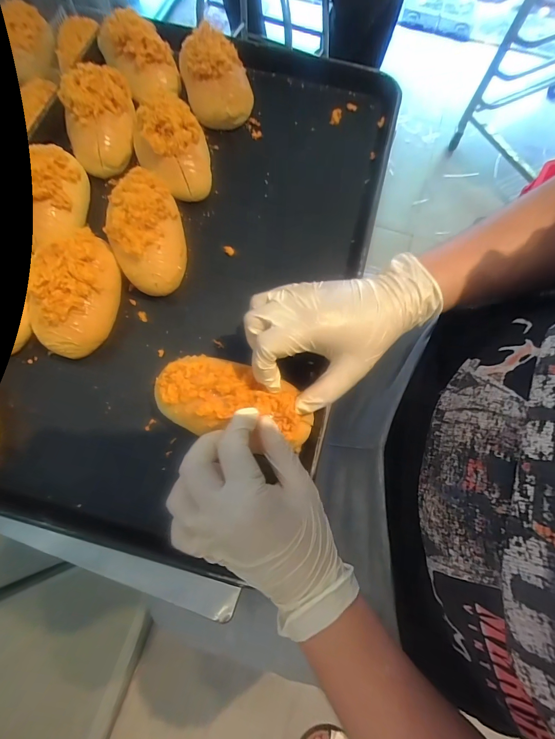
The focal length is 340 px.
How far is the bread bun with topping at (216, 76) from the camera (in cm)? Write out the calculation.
Edge pixels: (201, 23), (236, 128)
Physical size ≈ 13.7 cm
Apparent size = sqrt((236 - 201)^2 + (128 - 23)^2) = 111 px
Depth = focal length * physical size / apparent size = 340 * 13.7 / 111 = 42.0 cm
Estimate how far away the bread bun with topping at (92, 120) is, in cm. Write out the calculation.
Edge pixels: (82, 62), (110, 179)
Physical size ≈ 13.8 cm
Apparent size = sqrt((110 - 82)^2 + (179 - 62)^2) = 120 px
Depth = focal length * physical size / apparent size = 340 * 13.8 / 120 = 39.1 cm
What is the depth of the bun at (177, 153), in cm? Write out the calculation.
Edge pixels: (154, 93), (188, 202)
Physical size ≈ 12.9 cm
Apparent size = sqrt((188 - 154)^2 + (202 - 93)^2) = 114 px
Depth = focal length * physical size / apparent size = 340 * 12.9 / 114 = 38.5 cm
